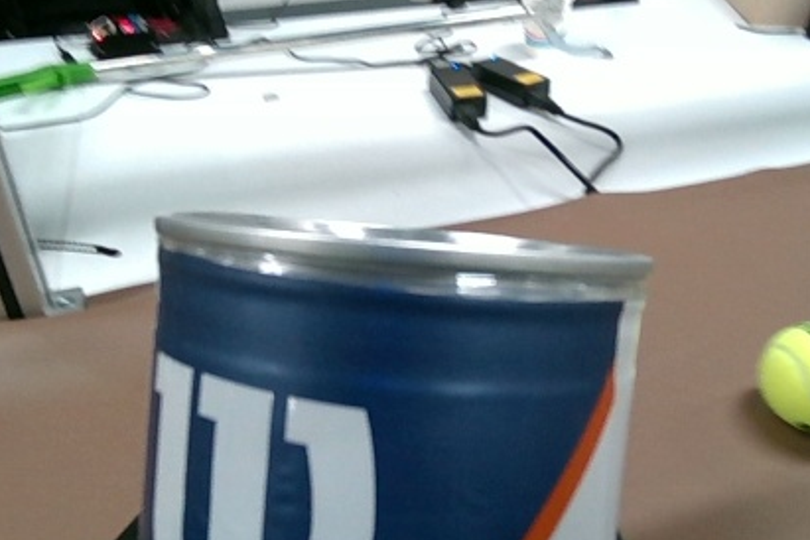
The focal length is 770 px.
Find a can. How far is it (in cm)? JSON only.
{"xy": [387, 432], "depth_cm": 8.9}
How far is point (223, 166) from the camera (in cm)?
77.9
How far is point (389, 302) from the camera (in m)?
0.09
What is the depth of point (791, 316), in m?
0.56
